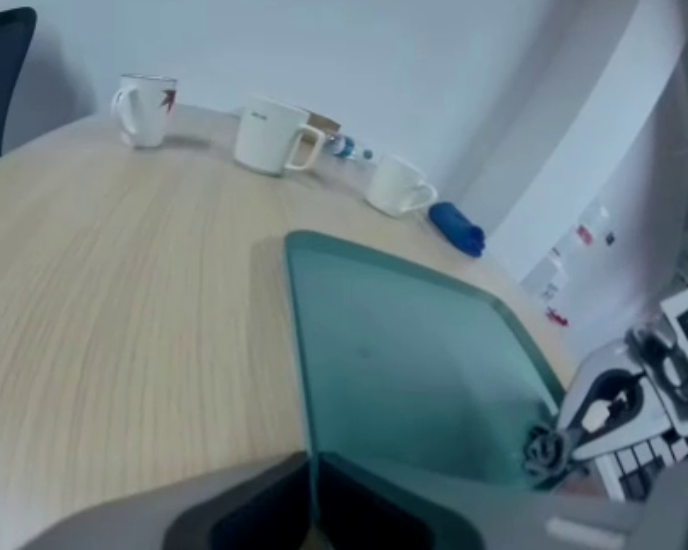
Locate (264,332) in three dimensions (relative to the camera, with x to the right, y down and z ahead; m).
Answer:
(-0.045, 0.032, 0.138)

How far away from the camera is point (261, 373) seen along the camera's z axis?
11.6 centimetres

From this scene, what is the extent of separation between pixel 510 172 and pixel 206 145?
3.851ft

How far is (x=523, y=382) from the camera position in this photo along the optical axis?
226 mm

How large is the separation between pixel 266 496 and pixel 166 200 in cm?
24.3

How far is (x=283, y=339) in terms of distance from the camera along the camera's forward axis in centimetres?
14.0

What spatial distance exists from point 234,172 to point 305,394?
0.308 metres

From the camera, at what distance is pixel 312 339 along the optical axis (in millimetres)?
147

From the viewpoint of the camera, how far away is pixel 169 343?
0.103 meters

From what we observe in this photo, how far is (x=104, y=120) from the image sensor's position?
332 millimetres

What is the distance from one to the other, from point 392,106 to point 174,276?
1.006 meters

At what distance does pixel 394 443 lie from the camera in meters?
0.126

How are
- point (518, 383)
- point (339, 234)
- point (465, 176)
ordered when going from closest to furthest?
point (518, 383) → point (339, 234) → point (465, 176)

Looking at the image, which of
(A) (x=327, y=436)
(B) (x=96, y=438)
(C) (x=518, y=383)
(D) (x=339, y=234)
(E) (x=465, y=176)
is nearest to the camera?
(B) (x=96, y=438)

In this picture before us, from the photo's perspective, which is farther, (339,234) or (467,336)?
(339,234)

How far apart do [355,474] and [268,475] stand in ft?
0.107

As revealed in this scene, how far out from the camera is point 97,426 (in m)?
0.058

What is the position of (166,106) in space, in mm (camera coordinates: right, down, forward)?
(-219, -237, 270)

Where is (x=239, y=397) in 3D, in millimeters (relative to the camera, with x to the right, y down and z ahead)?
(-47, 55, 100)

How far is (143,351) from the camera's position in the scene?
0.092 meters

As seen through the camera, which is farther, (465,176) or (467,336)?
(465,176)

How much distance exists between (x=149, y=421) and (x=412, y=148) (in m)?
1.154

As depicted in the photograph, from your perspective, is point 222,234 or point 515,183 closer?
point 222,234
